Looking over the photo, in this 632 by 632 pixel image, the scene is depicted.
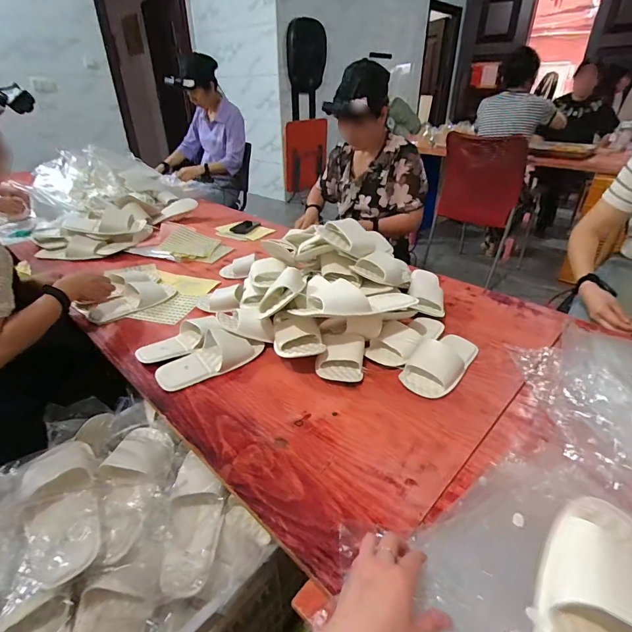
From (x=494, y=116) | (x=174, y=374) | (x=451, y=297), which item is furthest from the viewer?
(x=494, y=116)

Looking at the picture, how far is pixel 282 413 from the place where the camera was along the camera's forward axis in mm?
675

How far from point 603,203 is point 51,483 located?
1.511m

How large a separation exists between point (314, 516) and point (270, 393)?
0.862 ft

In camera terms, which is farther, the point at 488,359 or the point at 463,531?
the point at 488,359

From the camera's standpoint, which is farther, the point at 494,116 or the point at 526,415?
the point at 494,116

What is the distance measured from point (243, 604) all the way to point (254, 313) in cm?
52.7

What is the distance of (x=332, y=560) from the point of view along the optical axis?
459 millimetres

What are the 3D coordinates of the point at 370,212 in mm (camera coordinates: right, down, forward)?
(229, -435, 1577)

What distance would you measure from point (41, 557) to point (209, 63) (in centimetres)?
239.1

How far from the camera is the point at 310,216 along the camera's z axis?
5.268ft

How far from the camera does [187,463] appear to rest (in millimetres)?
651

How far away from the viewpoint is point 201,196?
2.156m

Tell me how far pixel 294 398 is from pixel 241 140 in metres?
1.883

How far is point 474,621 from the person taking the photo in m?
0.399

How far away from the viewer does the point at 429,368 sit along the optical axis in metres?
0.730

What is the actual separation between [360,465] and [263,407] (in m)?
0.209

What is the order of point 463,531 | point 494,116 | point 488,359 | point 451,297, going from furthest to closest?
point 494,116 → point 451,297 → point 488,359 → point 463,531

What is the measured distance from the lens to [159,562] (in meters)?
0.546

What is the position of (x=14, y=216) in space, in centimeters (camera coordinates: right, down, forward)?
(-125.4, -41.5, 155.2)

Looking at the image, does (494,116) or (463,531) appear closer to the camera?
(463,531)

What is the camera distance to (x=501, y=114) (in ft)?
7.477

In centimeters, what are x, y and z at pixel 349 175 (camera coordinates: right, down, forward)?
(14.7, -61.0, 162.0)
